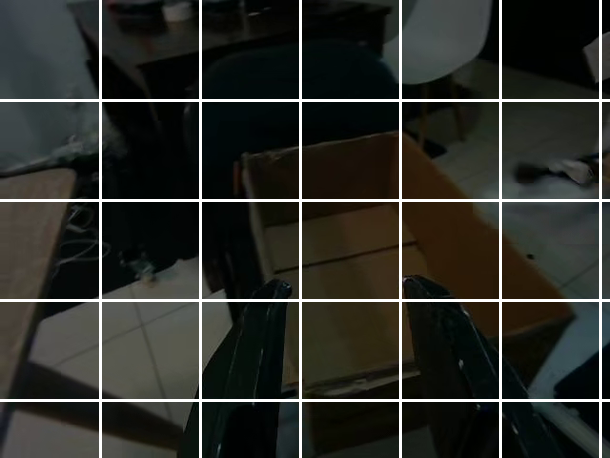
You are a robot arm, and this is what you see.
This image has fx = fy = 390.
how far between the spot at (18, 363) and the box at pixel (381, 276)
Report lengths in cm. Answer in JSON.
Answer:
{"result_cm": 54.0}
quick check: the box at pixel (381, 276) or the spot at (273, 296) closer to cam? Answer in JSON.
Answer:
{"result": "spot at (273, 296)"}
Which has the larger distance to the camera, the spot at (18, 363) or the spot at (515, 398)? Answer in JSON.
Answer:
{"result": "spot at (18, 363)"}
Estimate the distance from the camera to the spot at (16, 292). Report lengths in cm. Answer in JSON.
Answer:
{"result_cm": 28.7}
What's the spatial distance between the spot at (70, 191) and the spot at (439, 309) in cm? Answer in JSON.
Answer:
{"result_cm": 40.0}
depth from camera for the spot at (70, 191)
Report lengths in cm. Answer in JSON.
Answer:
{"result_cm": 38.2}
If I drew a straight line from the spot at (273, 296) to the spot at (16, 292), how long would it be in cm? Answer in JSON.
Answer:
{"result_cm": 28.4}
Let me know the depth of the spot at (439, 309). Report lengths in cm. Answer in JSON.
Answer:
{"result_cm": 8.7}
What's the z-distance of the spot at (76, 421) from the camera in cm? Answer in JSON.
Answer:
{"result_cm": 47.8}
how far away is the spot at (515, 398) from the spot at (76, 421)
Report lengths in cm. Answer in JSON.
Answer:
{"result_cm": 56.2}
